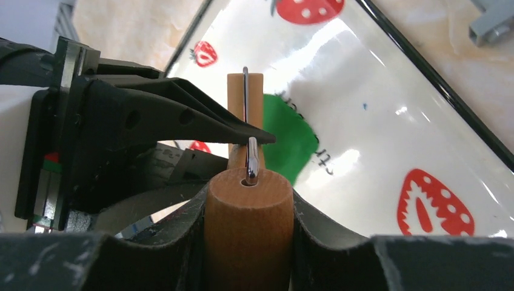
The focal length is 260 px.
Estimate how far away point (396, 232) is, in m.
0.204
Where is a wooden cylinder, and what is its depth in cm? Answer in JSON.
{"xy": [248, 211], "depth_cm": 7.6}
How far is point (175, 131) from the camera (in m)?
0.124
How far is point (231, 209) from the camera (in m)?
0.077
